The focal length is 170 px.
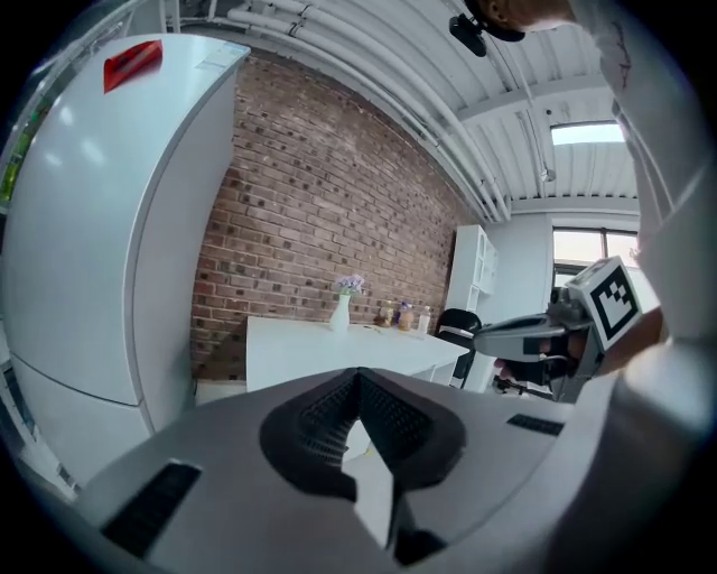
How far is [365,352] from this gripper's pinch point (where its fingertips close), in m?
0.619

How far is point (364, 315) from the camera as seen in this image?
47.21 inches

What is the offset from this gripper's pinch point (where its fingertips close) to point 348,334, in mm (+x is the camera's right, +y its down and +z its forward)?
(-60, 215, 776)

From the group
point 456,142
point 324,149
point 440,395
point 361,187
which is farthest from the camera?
point 456,142

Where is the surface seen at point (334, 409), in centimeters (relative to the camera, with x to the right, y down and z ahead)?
(-1.3, 6.6, 7.7)

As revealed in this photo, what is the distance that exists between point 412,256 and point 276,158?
122.6 centimetres

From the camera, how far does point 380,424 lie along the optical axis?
0.076 meters

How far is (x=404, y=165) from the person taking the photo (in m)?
1.281

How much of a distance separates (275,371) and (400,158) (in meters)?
1.679

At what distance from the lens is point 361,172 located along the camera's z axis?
1.052 metres

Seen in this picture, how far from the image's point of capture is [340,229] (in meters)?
1.016

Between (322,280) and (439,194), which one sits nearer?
(322,280)

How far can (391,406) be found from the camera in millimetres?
71

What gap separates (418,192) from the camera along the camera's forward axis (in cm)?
140.4

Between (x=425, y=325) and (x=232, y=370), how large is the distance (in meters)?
1.175

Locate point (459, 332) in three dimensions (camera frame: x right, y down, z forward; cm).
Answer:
(100.4, 47.4, 150.6)

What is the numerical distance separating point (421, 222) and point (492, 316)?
194.2cm

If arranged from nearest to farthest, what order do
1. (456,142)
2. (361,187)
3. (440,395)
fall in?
1. (440,395)
2. (361,187)
3. (456,142)

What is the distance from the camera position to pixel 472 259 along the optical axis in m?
1.588

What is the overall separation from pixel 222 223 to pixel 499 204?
10.016 ft

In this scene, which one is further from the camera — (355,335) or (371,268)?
(371,268)

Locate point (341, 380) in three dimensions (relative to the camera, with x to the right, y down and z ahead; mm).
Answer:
(-10, 56, 91)

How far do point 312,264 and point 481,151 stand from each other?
2417mm

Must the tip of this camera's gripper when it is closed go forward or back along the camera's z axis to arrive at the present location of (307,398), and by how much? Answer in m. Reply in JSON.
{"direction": "back", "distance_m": 0.044}

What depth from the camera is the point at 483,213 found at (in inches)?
91.59

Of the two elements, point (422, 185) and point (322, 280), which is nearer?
point (322, 280)

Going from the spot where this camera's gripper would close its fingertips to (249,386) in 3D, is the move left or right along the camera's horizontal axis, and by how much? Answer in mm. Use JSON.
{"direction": "left", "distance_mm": 250}
